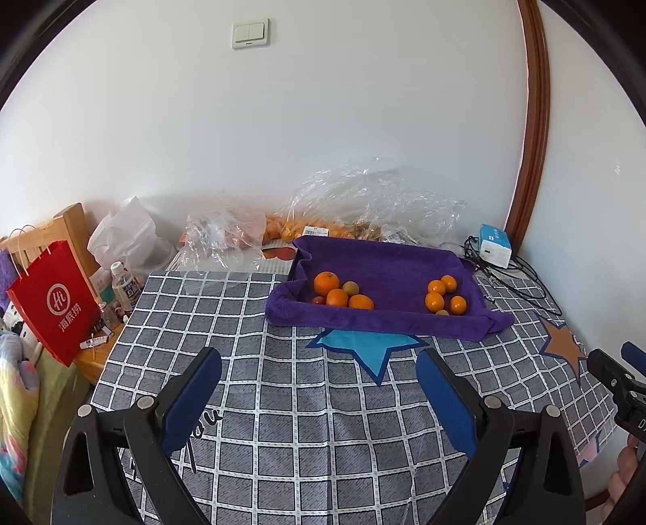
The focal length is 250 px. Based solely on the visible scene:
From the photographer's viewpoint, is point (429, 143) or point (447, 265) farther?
point (429, 143)

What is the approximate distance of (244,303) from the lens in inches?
15.28

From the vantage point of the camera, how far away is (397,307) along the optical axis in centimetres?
39.0

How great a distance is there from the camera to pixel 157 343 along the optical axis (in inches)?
11.93

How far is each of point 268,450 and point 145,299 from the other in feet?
1.11

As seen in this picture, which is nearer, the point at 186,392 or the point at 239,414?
the point at 186,392

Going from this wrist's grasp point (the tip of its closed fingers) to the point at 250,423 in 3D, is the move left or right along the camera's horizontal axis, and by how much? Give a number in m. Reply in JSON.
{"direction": "left", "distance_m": 0.075}

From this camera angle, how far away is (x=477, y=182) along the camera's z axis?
0.56 m

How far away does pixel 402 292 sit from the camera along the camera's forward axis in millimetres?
421

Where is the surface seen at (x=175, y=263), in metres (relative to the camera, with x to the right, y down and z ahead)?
(-0.316, -0.037, 0.479)

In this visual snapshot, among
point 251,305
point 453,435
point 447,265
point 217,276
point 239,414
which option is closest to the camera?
point 453,435

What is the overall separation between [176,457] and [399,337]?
13.18 inches

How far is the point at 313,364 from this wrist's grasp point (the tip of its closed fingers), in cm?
18.9

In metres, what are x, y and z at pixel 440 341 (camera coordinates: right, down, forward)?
(0.184, 0.093, 0.336)

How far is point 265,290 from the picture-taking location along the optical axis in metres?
0.41

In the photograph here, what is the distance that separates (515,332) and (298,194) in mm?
531

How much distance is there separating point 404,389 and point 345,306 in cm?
14.5

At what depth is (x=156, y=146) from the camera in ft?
1.59

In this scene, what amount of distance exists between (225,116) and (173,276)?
0.39 m

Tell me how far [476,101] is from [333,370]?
71.7 centimetres

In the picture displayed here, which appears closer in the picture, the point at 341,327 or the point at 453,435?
the point at 453,435

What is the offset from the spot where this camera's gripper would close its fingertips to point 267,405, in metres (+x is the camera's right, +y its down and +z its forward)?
(-0.058, 0.106, 0.120)

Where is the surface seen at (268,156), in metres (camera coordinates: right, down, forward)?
(-0.121, -0.295, 0.534)

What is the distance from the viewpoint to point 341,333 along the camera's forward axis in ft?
1.15

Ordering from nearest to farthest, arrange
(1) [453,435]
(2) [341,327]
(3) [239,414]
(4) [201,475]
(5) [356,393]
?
1. (1) [453,435]
2. (4) [201,475]
3. (3) [239,414]
4. (5) [356,393]
5. (2) [341,327]

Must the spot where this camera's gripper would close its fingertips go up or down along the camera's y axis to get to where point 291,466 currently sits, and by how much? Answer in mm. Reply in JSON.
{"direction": "down", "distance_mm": 152}

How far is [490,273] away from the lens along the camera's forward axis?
482 mm
